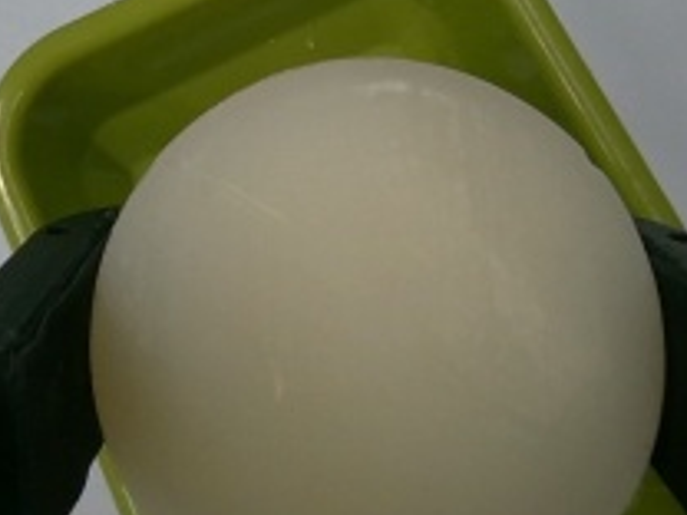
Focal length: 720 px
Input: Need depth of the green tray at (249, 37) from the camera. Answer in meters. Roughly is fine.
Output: The camera is 0.13 m from the green tray at (249, 37).
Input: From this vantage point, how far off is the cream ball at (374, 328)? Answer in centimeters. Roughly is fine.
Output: The camera is 7 cm from the cream ball at (374, 328).
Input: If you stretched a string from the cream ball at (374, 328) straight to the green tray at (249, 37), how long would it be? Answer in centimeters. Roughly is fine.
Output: ~7 cm
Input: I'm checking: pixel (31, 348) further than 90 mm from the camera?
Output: No
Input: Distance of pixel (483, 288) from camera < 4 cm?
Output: No
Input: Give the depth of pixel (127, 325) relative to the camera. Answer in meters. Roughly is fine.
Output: 0.08 m from the camera.
